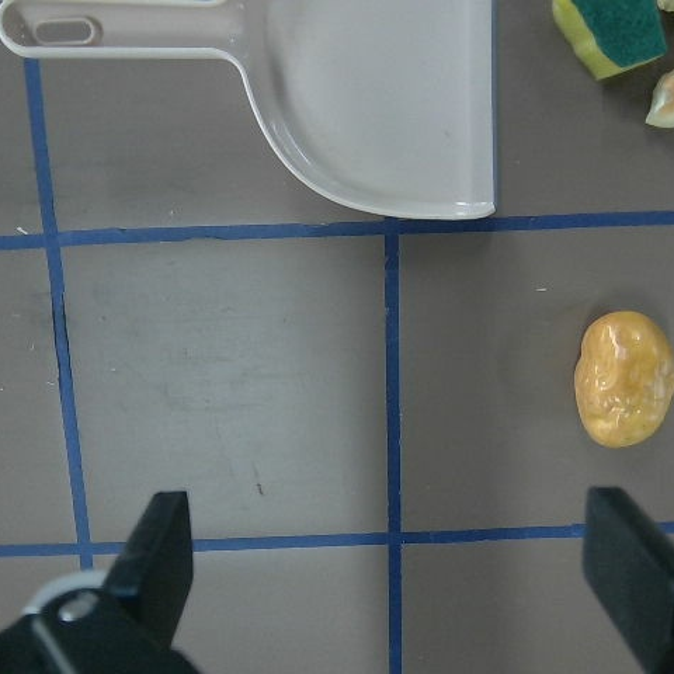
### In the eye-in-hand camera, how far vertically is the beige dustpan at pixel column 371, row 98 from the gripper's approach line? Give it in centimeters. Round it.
Roughly 14 cm up.

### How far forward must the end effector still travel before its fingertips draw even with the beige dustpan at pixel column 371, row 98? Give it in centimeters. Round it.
32 cm.

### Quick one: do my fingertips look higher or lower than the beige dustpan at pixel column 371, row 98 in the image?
In the image, the fingertips appear lower than the beige dustpan at pixel column 371, row 98.

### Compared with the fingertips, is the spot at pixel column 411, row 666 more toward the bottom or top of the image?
The spot at pixel column 411, row 666 is nearer the bottom of the image than the fingertips.

